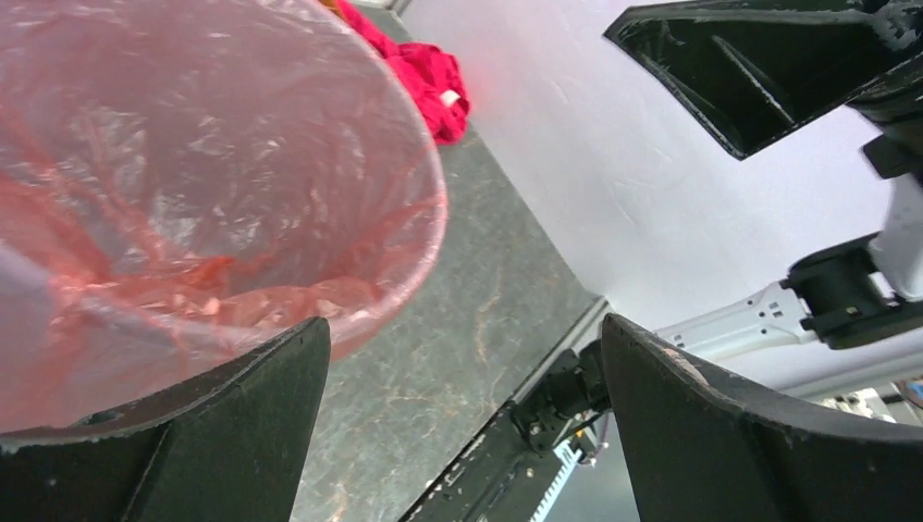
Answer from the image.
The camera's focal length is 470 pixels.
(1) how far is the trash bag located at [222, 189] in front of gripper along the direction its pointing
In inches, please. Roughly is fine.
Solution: 8
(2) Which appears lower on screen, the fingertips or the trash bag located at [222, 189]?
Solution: the fingertips
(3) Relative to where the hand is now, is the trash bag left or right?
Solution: left
